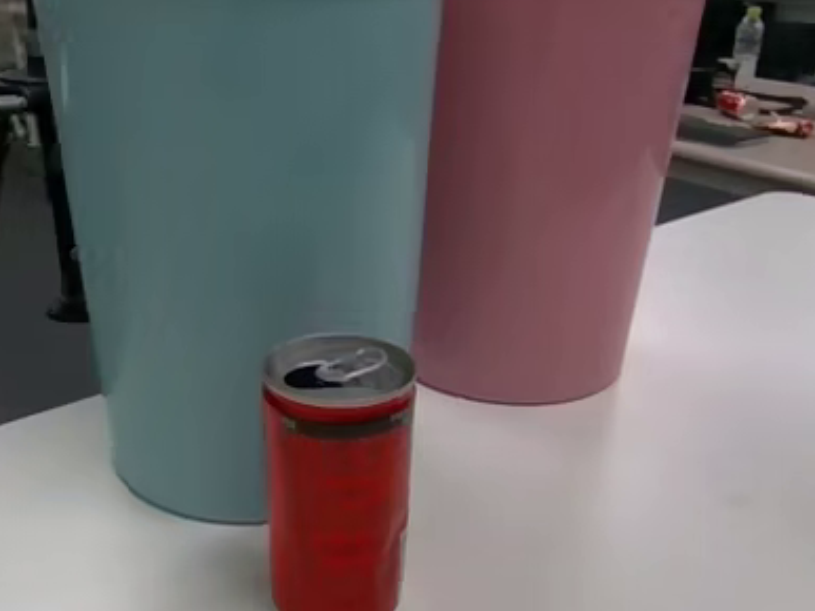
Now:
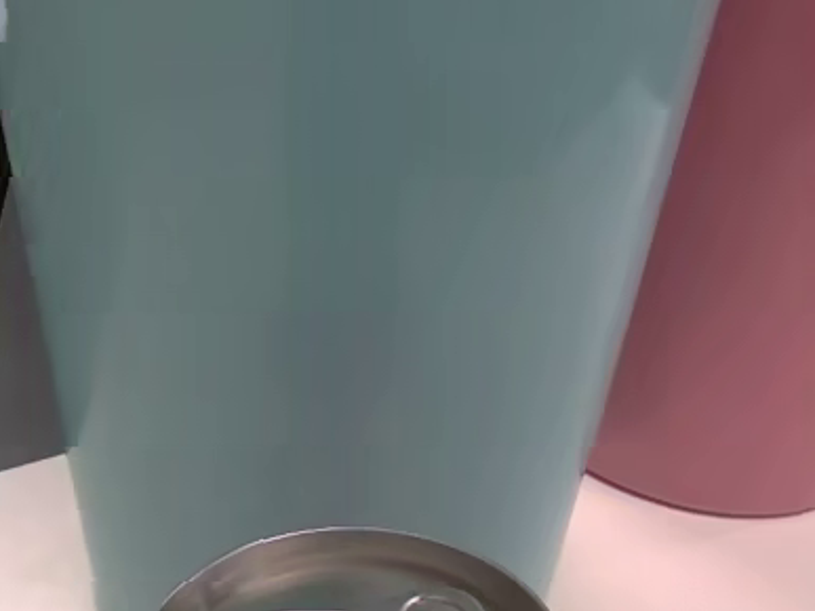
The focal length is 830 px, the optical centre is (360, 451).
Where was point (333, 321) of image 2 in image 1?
[251, 263]
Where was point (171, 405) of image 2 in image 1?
[172, 318]
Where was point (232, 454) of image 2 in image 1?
[205, 341]
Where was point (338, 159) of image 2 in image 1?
[247, 186]
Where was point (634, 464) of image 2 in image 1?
[461, 380]
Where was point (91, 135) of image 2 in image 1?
[130, 183]
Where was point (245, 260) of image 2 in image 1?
[207, 236]
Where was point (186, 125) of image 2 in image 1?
[177, 175]
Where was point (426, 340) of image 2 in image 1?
[297, 271]
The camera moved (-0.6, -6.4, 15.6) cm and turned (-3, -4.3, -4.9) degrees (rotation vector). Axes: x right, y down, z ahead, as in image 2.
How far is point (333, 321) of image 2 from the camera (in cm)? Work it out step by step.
Same point in image 1: (251, 263)
Lens distortion: small
With the camera's turn undone = (251, 263) rotated by (3, 4.3, 4.9) degrees = (331, 212)
Disparity in y = 212 - 321 = -109 px
Pixels from centre = 212 - 451 = -239 px
Depth = (focal length · move down - pixels from centre · move ahead) / disparity = (830 · (-6.4) - (-239) · 15.6) / (-109) = (-5312 - (-3728.4)) / (-109) = -1583.6 / (-109) = 14.5 cm
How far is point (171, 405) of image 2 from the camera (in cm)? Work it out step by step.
Same point in image 1: (172, 318)
Lens distortion: small
With the camera's turn undone = (172, 318) rotated by (3, 4.3, 4.9) degrees = (249, 262)
Disparity in y = 262 - 405 = -143 px
Pixels from centre = 262 - 451 = -189 px
Depth = (focal length · move down - pixels from centre · move ahead) / disparity = (830 · (-6.4) - (-189) · 15.6) / (-143) = (-5312 - (-2948.4)) / (-143) = -2363.6 / (-143) = 16.5 cm
